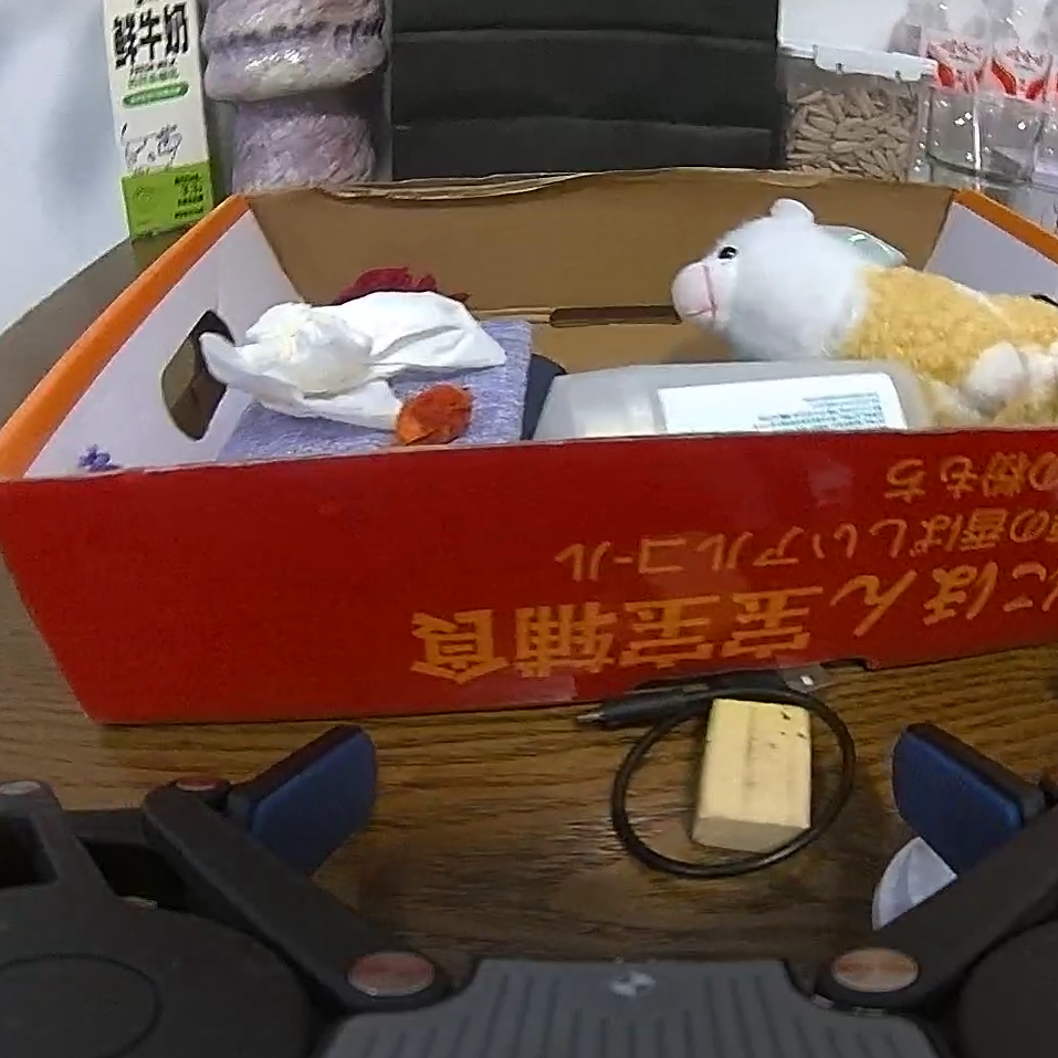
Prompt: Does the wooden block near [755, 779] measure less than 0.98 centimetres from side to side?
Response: No.

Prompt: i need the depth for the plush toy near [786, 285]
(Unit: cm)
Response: 23.4

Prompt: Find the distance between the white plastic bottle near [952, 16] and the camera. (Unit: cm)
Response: 52.4

